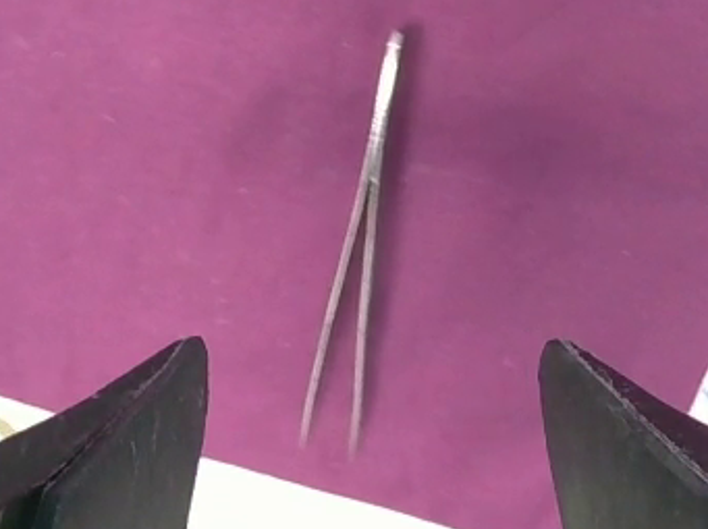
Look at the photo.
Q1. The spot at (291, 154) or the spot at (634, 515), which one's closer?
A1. the spot at (634, 515)

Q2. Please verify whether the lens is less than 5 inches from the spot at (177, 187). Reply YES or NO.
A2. NO

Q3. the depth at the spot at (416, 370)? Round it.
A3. approximately 9 inches

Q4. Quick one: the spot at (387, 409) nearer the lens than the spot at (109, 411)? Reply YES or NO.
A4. NO

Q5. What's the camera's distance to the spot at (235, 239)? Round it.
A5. approximately 9 inches

